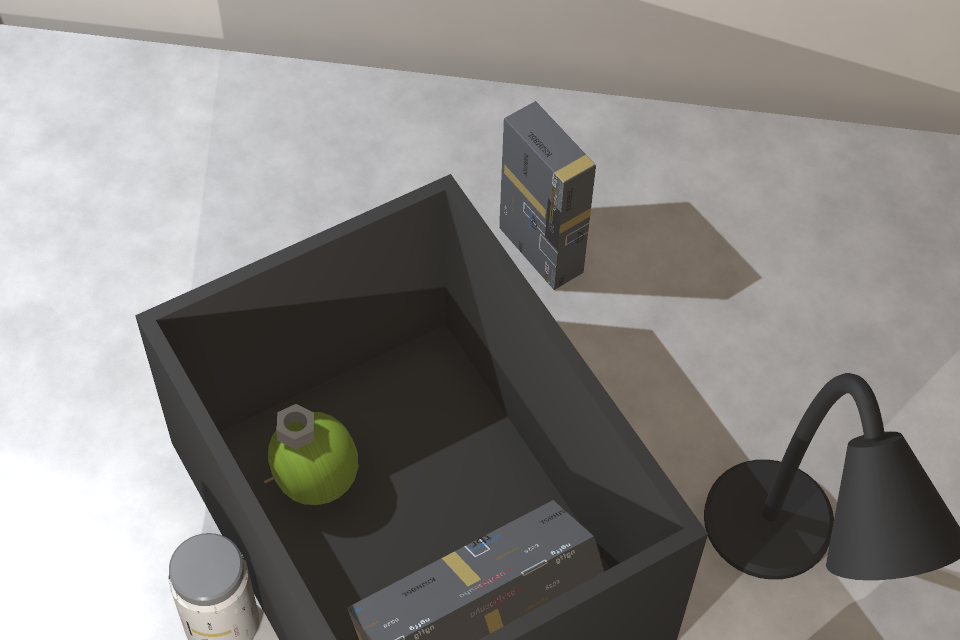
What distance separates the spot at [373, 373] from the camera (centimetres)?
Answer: 162
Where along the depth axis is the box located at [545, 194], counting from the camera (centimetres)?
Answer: 158
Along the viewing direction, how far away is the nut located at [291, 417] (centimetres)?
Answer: 149
